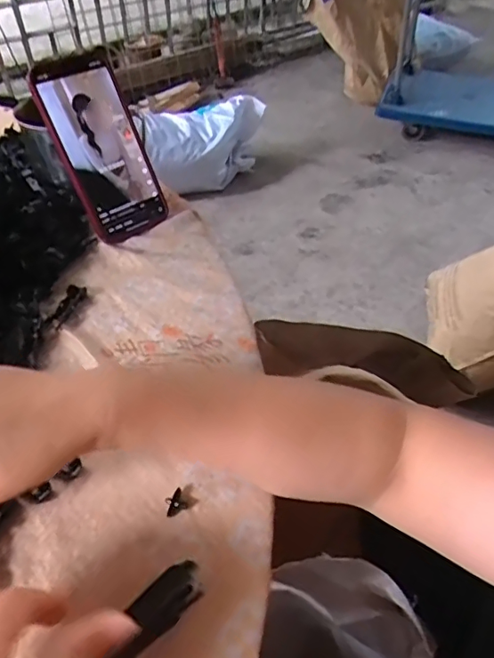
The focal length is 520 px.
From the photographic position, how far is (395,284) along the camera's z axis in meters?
1.419

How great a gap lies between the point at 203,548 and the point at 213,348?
153 mm

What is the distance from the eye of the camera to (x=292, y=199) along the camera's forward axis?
4.958 ft

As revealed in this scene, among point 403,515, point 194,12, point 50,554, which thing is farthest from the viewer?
point 194,12

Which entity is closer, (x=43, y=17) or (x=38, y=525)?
(x=38, y=525)

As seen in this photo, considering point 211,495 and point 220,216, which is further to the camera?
point 220,216

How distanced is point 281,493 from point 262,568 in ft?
0.153

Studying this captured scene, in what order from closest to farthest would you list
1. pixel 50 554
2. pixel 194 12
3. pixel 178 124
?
pixel 50 554
pixel 178 124
pixel 194 12

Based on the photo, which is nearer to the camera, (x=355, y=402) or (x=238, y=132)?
(x=355, y=402)

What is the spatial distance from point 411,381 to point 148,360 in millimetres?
478

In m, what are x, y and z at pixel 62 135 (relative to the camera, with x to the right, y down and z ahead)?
(-0.157, -0.165, 0.443)

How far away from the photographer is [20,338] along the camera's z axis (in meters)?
0.397

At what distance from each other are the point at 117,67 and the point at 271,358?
1457 millimetres

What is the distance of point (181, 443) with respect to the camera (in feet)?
1.005

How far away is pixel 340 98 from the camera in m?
1.447

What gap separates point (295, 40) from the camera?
152.3 centimetres

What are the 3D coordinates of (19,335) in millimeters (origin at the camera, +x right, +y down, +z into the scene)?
(-175, 5, 399)

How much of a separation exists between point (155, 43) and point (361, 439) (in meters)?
1.668

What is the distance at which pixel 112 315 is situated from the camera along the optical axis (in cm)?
42.8

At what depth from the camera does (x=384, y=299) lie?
140.2 cm

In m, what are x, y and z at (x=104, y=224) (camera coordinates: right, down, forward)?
(-0.130, -0.096, 0.476)

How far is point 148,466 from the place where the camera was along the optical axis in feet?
1.111
